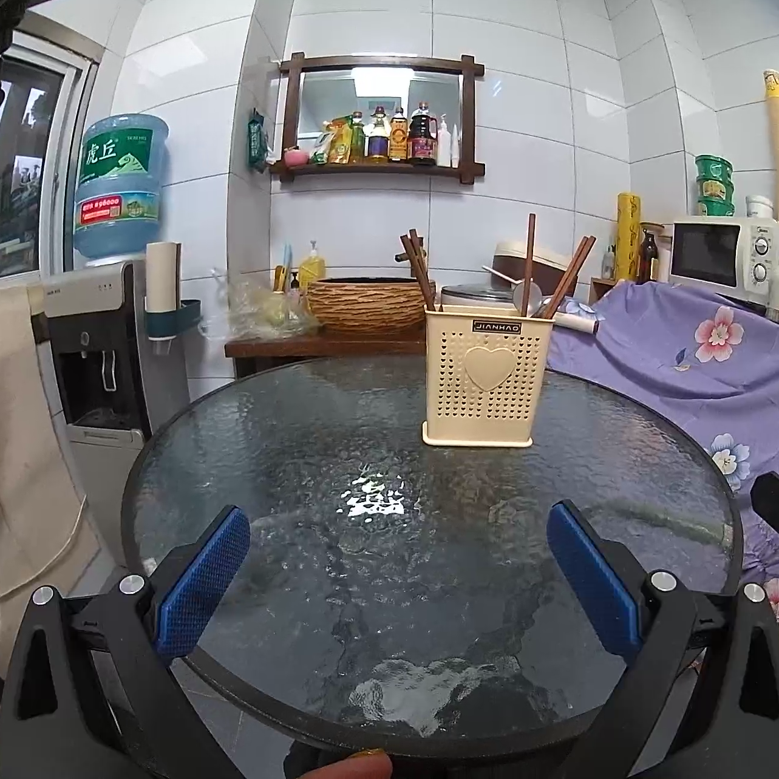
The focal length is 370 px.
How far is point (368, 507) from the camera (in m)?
0.323
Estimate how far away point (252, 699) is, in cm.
14.2
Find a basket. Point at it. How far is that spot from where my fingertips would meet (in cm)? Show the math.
Where the fingertips would meet: at (399, 495), depth ≈ 13.1 cm
Basket: at (486, 355), depth ≈ 39.1 cm
Ahead = object depth - fingertip depth = 39.1 - 13.1 = 26.0 cm
Right of the fingertips ≈ 9.2 cm
Down from the fingertips ≈ -8.1 cm
Distance = √(ahead² + right² + down²) = √(26.0² + 9.2² + (-8.1)²) = 28.7 cm
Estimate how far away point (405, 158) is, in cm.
109.9
